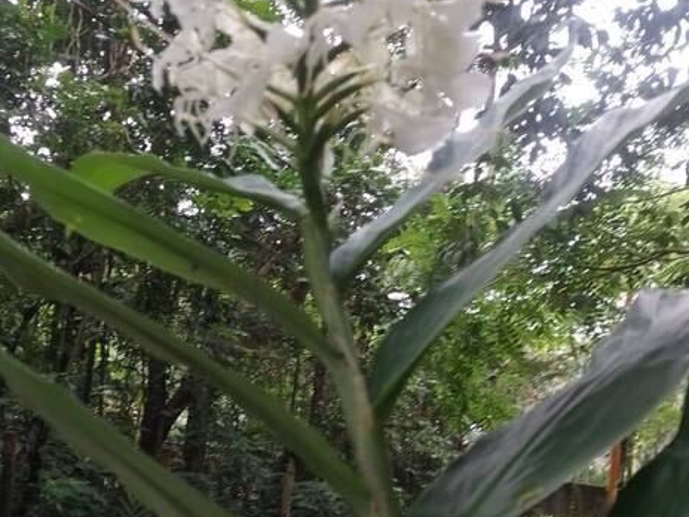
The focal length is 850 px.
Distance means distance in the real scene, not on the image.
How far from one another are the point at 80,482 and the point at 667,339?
3902mm

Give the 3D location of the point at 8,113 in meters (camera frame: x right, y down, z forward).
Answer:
(-1.31, -0.56, 3.39)

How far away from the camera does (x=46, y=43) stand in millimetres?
3463

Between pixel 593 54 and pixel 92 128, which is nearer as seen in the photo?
pixel 593 54

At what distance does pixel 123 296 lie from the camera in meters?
3.77

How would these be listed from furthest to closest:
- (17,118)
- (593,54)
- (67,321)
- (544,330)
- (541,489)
(67,321)
(17,118)
(544,330)
(593,54)
(541,489)

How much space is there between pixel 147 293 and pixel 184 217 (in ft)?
1.41

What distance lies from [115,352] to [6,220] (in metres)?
1.49

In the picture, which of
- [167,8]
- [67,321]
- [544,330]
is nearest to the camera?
[167,8]

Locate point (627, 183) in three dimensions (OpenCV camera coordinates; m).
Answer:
(0.81, -0.22, 2.41)

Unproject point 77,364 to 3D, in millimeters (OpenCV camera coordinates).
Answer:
(-1336, 534, 4297)

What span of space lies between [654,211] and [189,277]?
2409 mm

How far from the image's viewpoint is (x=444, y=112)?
1.29ft

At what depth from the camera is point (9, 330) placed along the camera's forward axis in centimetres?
412

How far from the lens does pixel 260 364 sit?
14.2 feet

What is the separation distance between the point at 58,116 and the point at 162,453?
2109mm

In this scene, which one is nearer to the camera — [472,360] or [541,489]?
[541,489]

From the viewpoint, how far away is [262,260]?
12.2 feet

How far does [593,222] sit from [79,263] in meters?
2.16

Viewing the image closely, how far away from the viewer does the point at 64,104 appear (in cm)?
322

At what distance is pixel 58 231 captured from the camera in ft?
11.5

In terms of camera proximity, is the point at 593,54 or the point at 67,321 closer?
the point at 593,54

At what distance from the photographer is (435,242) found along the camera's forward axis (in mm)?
2512
